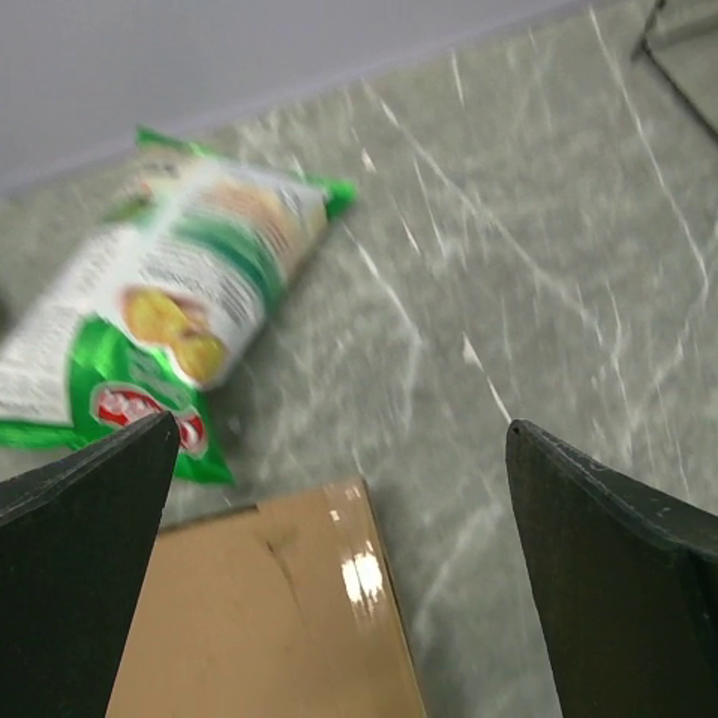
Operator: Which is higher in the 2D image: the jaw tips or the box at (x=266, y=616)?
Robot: the jaw tips
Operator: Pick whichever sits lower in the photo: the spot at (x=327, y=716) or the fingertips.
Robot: the spot at (x=327, y=716)
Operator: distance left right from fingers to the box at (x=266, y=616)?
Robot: 1.8 in to the left
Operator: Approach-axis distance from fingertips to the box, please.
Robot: 0.4 in
